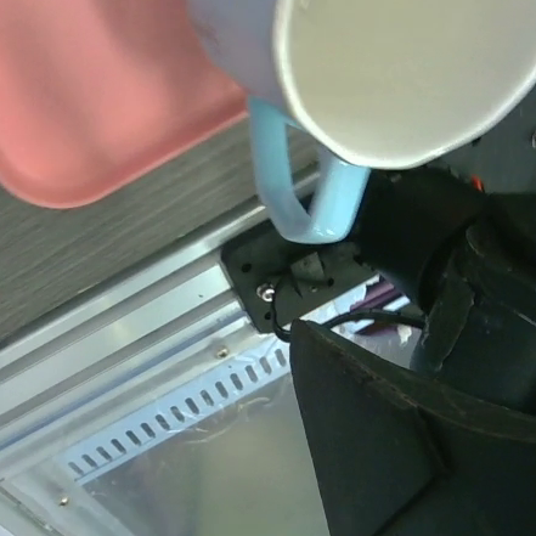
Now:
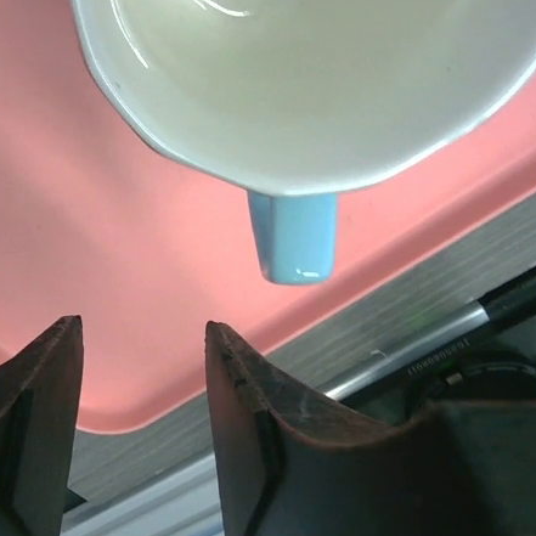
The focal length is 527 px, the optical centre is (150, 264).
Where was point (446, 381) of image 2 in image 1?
[388, 179]
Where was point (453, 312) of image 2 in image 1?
hidden
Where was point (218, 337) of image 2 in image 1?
on the gripper
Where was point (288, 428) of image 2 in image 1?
on the gripper
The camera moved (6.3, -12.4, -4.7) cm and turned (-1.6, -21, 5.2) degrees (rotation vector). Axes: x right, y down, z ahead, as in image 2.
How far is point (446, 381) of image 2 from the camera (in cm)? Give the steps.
Match in image 1: (388, 179)
Lens distortion: small
Without the rotation = (388, 179) rotated by (1.6, 21, -5.2) degrees = (671, 98)
Shift in y = 98 − 381 = -283 px
Pixels from centre = 98 − 264 = -166 px
Depth = (focal length × move down − pixels from centre × move ahead) / shift = (527 × (-12.4) − (-166) × (-4.7)) / (-283) = (-6534.8 − 780.2) / (-283) = -7315 / (-283) = 25.8 cm
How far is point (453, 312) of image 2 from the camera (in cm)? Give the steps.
Match in image 1: hidden, so can't triangulate
Depth by eye ≈ 25.4 cm
